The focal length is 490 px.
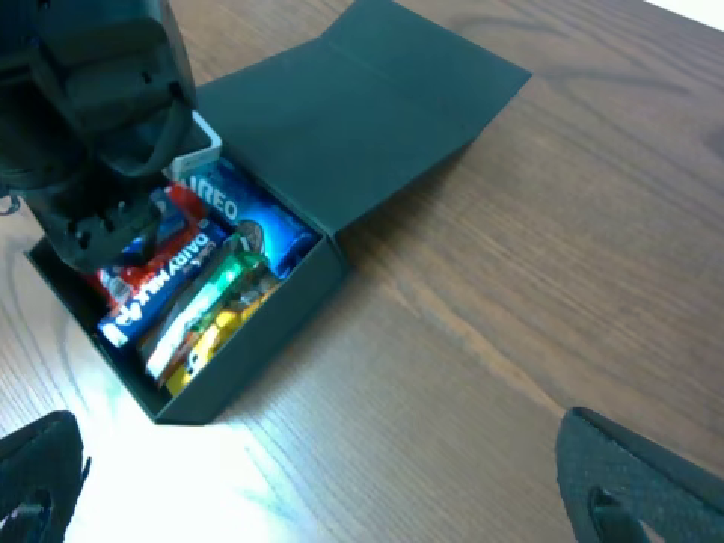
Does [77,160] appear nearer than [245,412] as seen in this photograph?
Yes

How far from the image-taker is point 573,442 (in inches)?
3.56

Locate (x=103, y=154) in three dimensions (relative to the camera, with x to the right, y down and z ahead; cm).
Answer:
(-14.1, -6.4, 25.3)

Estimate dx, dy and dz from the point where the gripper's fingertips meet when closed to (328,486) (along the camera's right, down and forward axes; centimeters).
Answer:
(-1.7, 12.9, 27.6)

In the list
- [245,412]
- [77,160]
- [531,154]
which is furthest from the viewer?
[531,154]

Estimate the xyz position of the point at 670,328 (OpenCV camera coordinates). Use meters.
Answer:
(0.220, 0.041, 0.373)

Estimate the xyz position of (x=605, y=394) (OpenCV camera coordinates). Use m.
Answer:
(0.171, 0.087, 0.365)

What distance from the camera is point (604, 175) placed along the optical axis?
0.415 metres

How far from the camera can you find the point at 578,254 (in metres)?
0.399

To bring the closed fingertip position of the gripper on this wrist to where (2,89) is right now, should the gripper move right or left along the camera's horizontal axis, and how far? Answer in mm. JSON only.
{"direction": "left", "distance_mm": 150}

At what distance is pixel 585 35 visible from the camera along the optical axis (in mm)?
459

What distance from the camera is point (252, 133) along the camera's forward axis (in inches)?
15.55

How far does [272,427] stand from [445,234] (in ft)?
0.701

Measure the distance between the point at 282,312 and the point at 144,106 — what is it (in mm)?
187

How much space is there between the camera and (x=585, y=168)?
0.419 metres

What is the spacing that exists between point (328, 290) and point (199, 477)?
0.185 m

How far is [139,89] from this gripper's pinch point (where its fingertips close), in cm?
19.6

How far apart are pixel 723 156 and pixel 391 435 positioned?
33.6cm

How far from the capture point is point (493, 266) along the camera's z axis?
0.406 metres

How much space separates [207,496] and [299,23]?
471 mm

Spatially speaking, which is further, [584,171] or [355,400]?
[584,171]

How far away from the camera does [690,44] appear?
44.1cm

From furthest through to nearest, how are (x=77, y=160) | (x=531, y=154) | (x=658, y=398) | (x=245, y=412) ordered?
(x=531, y=154) > (x=245, y=412) > (x=658, y=398) > (x=77, y=160)

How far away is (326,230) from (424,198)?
4.79 inches

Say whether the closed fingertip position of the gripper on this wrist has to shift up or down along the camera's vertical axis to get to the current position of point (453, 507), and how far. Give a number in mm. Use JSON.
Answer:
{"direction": "down", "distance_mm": 134}

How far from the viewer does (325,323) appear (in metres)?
0.411
